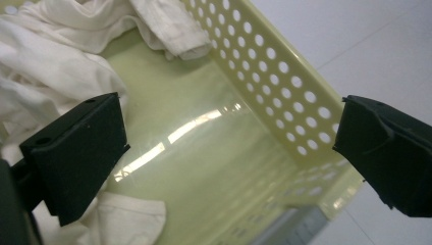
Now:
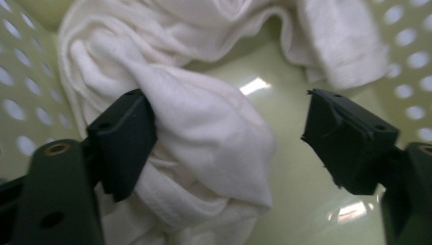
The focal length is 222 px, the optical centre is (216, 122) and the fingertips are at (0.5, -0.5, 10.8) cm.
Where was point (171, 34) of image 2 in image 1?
[58, 33]
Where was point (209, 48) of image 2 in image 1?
[94, 45]
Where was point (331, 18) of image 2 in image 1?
[158, 14]
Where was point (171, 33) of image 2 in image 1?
[58, 32]
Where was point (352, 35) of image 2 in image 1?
[174, 23]
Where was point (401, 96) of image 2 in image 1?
[224, 57]
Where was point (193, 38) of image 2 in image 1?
[75, 36]
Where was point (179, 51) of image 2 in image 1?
[68, 45]
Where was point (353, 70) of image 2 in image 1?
[179, 42]
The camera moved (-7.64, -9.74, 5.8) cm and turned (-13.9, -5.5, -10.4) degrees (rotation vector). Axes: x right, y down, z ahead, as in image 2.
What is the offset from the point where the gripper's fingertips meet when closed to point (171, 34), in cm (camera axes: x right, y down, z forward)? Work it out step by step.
Same point in image 1: (58, 33)
Lens distortion: small
Corrected for the turn = (58, 33) rotated by (13.9, 5.5, 10.4) degrees = (92, -59)
Shift in y = -59 - 34 = -93 px
Pixels from centre = -59 - 122 = -181 px
Depth = (focal length * move down - pixels from centre * move ahead) / shift = (222 * (-9.74) - (-181) * 5.8) / (-93) = (-2162.28 - (-1049.8)) / (-93) = -1112.48 / (-93) = 12.0 cm
Right of the camera = (x - centre x) * depth / focal length = (171 - 216) * 12.0 / 222 = -2.4 cm
Down from the camera = (y - centre y) * depth / focal length = (34 - 122) * 12.0 / 222 = -4.8 cm
From the fingertips = (right, down, depth) - fingertips = (-2.4, -4.8, 12.0) - (0.5, -0.5, 10.8) = (-2.9, -4.3, 1.2) cm
Between the fingers? no
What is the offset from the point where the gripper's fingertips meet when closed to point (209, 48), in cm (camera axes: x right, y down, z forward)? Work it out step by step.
Same point in image 1: (94, 45)
Lens distortion: small
Corrected for the turn = (94, 45) rotated by (13.9, 5.5, 10.4) degrees = (128, -38)
Shift in y = -38 - 48 = -86 px
Pixels from centre = -38 - 122 = -160 px
Depth = (focal length * move down - pixels from centre * move ahead) / shift = (222 * (-9.74) - (-160) * 5.8) / (-86) = (-2162.28 - (-928)) / (-86) = -1234.28 / (-86) = 14.4 cm
Right of the camera = (x - centre x) * depth / focal length = (209 - 216) * 14.4 / 222 = -0.5 cm
Down from the camera = (y - centre y) * depth / focal length = (48 - 122) * 14.4 / 222 = -4.8 cm
From the fingertips = (right, down, depth) - fingertips = (-0.5, -4.8, 14.4) - (0.5, -0.5, 10.8) = (-1.0, -4.3, 3.6) cm
Between the fingers? no
